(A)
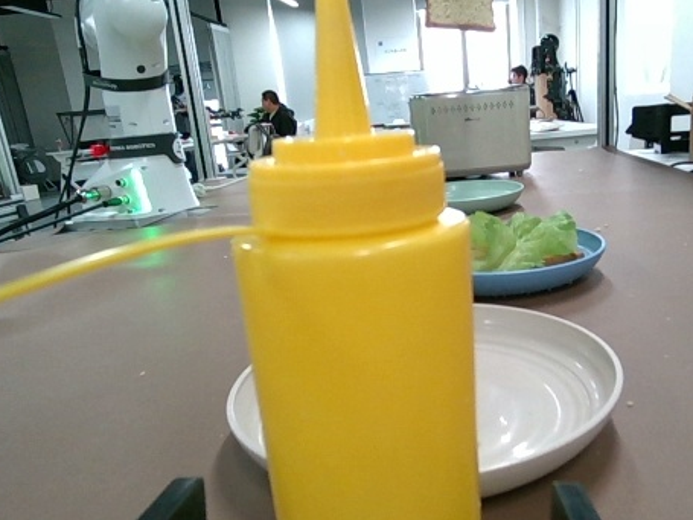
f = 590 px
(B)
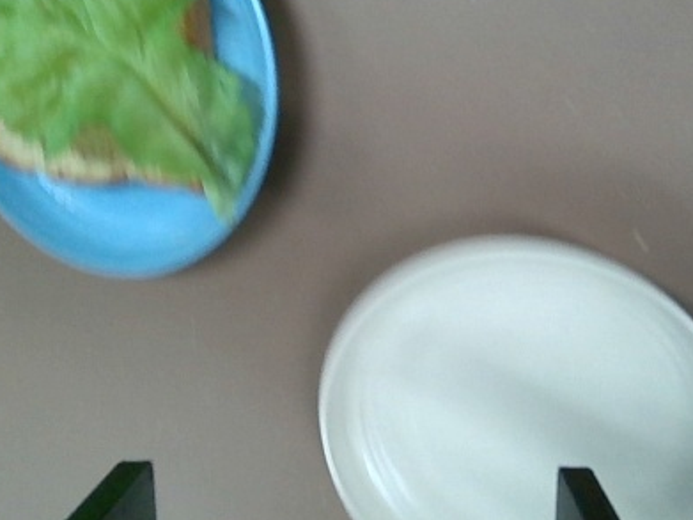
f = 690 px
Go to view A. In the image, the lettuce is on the right.
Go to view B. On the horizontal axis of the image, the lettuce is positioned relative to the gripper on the left.
